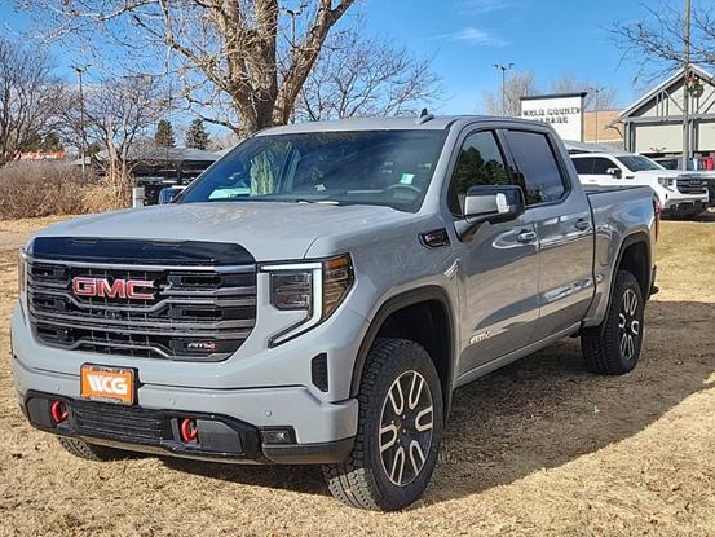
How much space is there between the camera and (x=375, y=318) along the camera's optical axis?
12.1 ft

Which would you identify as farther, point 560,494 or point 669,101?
point 669,101

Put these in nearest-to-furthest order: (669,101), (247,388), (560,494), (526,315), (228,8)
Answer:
(247,388), (560,494), (526,315), (228,8), (669,101)

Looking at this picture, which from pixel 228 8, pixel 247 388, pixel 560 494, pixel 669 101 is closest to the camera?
pixel 247 388

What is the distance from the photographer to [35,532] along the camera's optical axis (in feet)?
12.3

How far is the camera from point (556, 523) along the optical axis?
12.7 ft

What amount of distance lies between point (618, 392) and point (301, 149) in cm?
293

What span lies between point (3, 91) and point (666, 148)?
141 feet

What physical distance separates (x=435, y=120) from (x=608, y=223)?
194cm

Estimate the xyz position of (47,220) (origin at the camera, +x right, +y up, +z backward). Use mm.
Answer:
(-9595, 1479, -26546)

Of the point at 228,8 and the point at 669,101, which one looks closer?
the point at 228,8

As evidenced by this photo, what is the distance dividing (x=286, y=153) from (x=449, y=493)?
223cm

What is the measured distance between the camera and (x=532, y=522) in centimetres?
389

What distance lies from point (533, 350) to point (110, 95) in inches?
1290

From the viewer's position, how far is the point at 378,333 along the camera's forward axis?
396 centimetres

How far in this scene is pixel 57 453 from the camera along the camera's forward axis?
15.9ft

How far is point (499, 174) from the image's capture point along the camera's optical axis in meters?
5.20

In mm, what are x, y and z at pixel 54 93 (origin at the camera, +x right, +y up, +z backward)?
(-19535, 11268, -55501)

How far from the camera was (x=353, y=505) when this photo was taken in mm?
3915

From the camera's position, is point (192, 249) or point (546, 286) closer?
point (192, 249)

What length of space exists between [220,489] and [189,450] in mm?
763

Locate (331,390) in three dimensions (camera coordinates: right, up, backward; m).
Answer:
(-0.11, -0.49, -3.50)

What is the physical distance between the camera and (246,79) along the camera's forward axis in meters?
11.6
